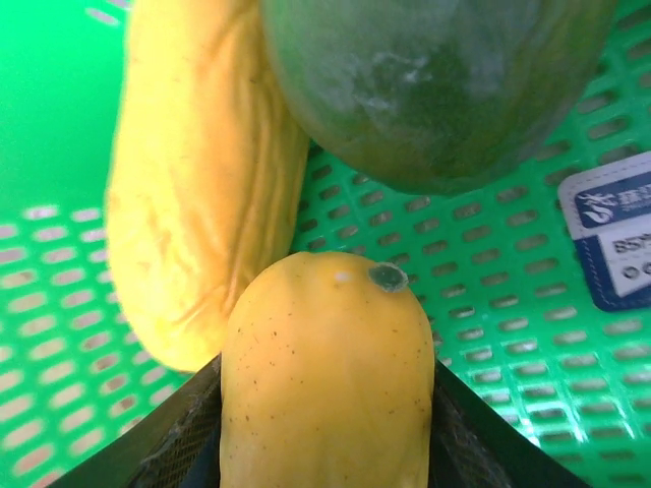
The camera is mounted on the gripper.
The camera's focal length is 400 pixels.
* **estimated depth of the surface at 463,240 (cm):** 11.1
* **dist the surface at 570,131 to the surface at 491,270 (cm):** 3.9
* **viewer distance to the yellow fruit at 326,376 (cm):** 6.3
* **distance from camera to the surface at 192,18 (cm):** 8.1
